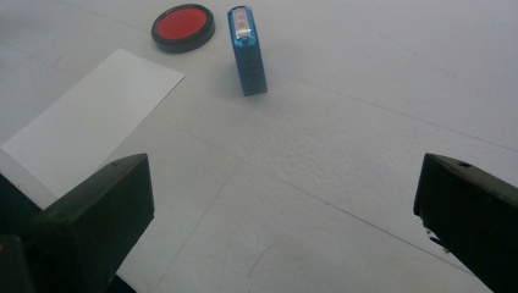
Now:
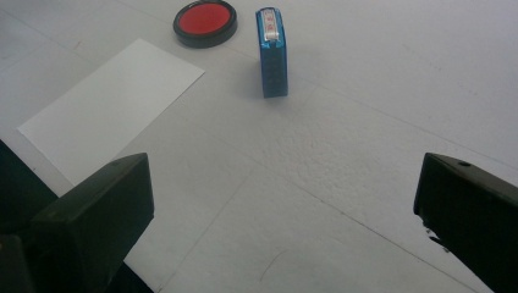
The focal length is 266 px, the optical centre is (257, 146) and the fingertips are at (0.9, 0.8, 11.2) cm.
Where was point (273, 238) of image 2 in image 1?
[259, 234]
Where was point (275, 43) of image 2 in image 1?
[247, 40]
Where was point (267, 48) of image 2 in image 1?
[241, 46]
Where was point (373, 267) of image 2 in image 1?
[360, 255]
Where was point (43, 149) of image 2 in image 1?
[27, 165]
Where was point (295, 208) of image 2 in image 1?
[279, 202]
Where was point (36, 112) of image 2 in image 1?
[19, 129]
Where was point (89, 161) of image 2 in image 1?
[74, 173]
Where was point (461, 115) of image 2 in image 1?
[440, 97]
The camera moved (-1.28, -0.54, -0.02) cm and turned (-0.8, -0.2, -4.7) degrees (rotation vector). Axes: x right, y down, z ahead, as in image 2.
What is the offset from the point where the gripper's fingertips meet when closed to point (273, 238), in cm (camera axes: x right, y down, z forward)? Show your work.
Match in image 1: (259, 234)
Lens distortion: small
Without the rotation = (259, 234) rotated by (0.8, 0.2, 4.7) degrees = (253, 230)
Parallax in x = 253 − 273 = -20 px
Pixels from centre = 253 − 257 = -4 px
Depth = (focal length × move right − pixels from centre × move ahead) / parallax = (266 × (-1.28) − (-4) × (-0.02)) / (-20) = (-340.48 − 0.08) / (-20) = -340.56 / (-20) = 17.0 cm
Right of the camera = (x − centre x) × depth / focal length = (273 − 257) × 17.0 / 266 = 1.0 cm
Down from the camera = (y − centre y) × depth / focal length = (238 − 146) × 17.0 / 266 = 5.9 cm
From the fingertips = (right, down, depth) − fingertips = (1.0, 5.9, 17.0) − (0.9, 0.8, 11.2) = (0.1, 5.1, 5.8) cm
If I closed now, would that point be between the fingertips? no
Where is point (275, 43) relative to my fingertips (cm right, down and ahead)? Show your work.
Match in image 1: (247, 40)
Lens distortion: small
Without the rotation = (247, 40) rotated by (0.8, 0.2, 4.7) degrees = (257, 35)
Parallax in x = 257 − 275 = -18 px
Pixels from centre = 257 − 257 = 0 px
Depth = (focal length × move right − pixels from centre × move ahead) / parallax = (266 × (-1.28) − 0 × (-0.02)) / (-18) = (-340.48 − 0) / (-18) = -340.48 / (-18) = 18.9 cm
Right of the camera = (x − centre x) × depth / focal length = (275 − 257) × 18.9 / 266 = 1.3 cm
Down from the camera = (y − centre y) × depth / focal length = (43 − 146) × 18.9 / 266 = -7.3 cm
From the fingertips = (right, down, depth) − fingertips = (1.3, -7.3, 18.9) − (0.9, 0.8, 11.2) = (0.4, -8.1, 7.7) cm
If I closed now, would that point be between the fingertips? no
